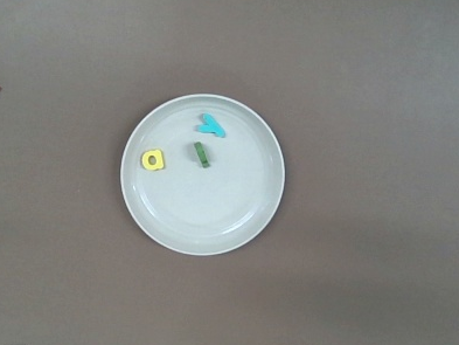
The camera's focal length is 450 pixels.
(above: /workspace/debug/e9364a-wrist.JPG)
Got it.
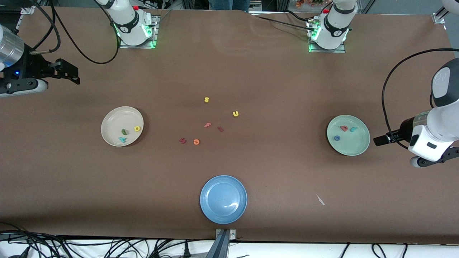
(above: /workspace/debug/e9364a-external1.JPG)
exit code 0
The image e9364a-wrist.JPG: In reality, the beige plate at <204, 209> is 19.9cm wide.
